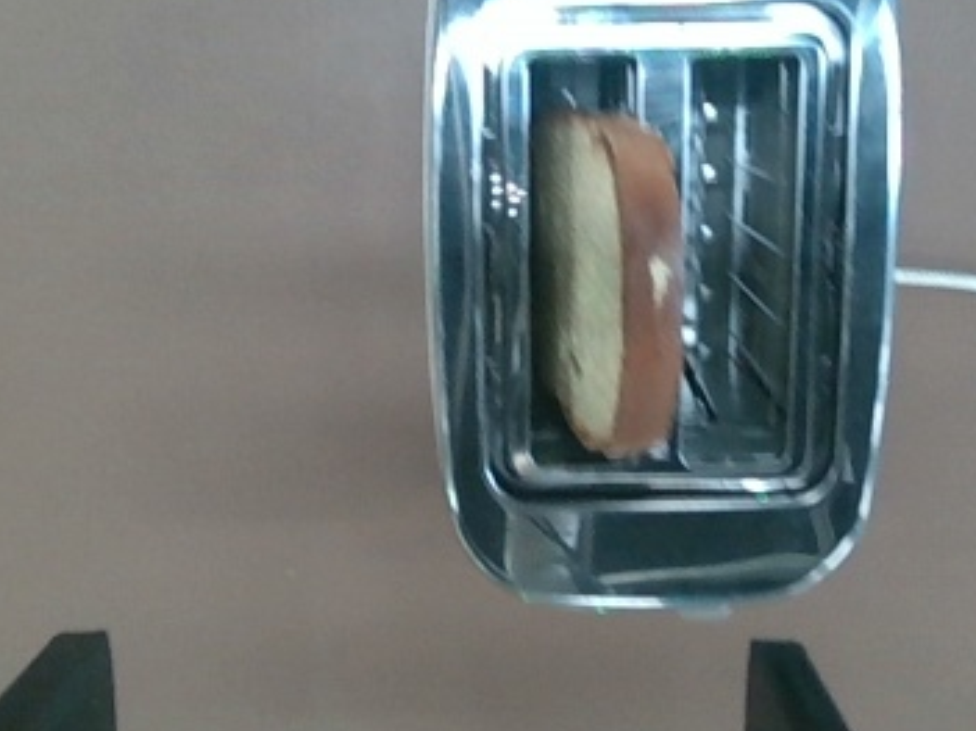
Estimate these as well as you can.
Forward gap along the gripper's axis between gripper tips and the bread? Answer: Around 158 millimeters forward.
Need the left-right offset of the toaster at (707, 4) wrt the fingertips. Answer: Probably 74 millimeters right.
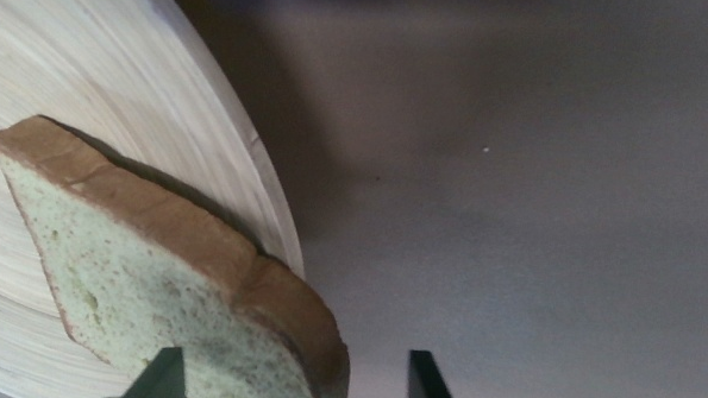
Need the left-right offset of the bread wrt the fingertips. Answer: Probably 46 millimeters left.
